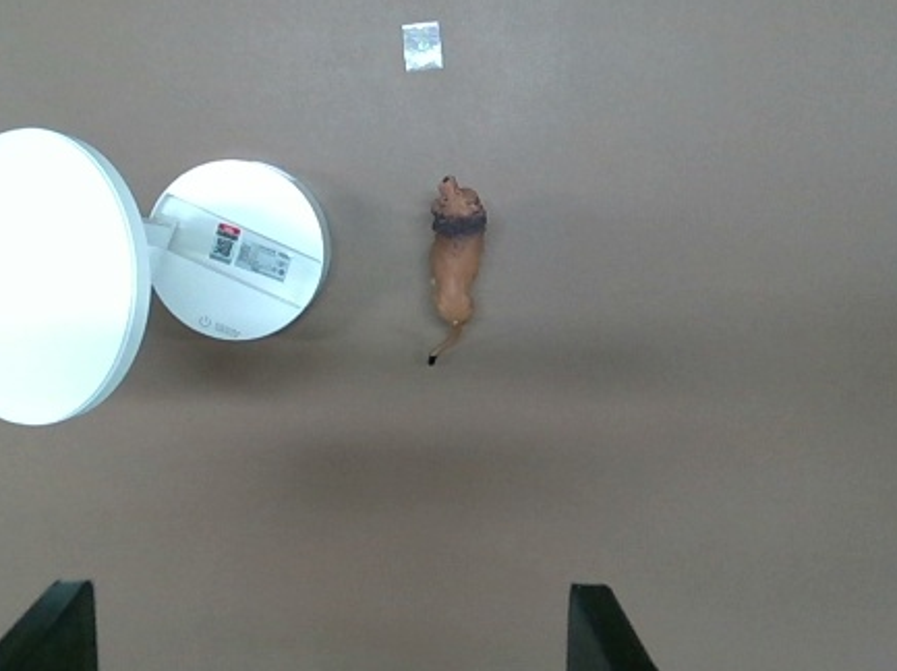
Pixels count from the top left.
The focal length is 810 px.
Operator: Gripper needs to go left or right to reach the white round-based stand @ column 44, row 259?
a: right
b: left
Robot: b
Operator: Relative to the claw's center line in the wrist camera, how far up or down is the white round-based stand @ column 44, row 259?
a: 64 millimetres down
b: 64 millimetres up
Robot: b
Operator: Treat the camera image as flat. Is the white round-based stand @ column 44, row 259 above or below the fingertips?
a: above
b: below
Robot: a
